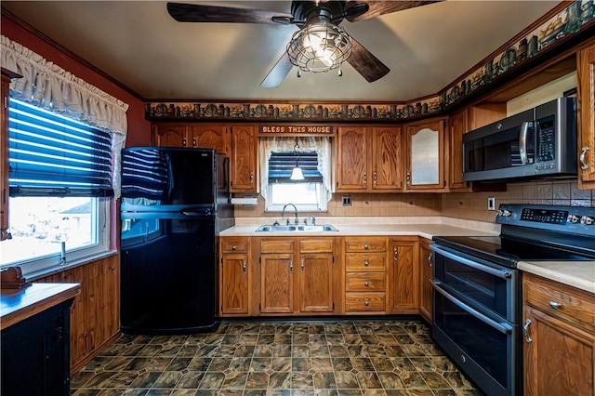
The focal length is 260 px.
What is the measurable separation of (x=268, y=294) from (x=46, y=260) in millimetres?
1682

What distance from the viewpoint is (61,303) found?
1208 mm

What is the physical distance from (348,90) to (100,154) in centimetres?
226

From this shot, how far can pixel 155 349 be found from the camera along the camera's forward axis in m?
2.13

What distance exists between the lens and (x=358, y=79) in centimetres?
228

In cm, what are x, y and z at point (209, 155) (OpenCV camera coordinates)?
(-79, -38, 234)

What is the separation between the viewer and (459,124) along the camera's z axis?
2432mm

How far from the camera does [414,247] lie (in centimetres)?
254

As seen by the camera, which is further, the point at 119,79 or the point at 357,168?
the point at 357,168

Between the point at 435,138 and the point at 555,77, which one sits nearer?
the point at 555,77

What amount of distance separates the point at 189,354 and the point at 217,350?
8.4 inches

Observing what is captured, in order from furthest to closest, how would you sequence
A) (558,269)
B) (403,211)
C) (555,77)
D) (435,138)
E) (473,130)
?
1. (403,211)
2. (435,138)
3. (473,130)
4. (555,77)
5. (558,269)

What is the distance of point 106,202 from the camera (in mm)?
2229

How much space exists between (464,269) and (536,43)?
1463mm

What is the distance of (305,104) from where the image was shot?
2811 mm

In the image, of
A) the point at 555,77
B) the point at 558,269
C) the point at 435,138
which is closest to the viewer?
the point at 558,269

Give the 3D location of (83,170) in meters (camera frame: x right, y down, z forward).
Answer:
(-1.61, -0.21, 1.95)

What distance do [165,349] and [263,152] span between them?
2096 millimetres

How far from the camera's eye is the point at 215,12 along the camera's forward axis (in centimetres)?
117

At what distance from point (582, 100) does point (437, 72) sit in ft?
3.48

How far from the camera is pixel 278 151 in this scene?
9.96 ft

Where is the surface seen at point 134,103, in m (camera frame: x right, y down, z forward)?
(-1.62, -0.94, 2.57)

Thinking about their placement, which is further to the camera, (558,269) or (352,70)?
(352,70)
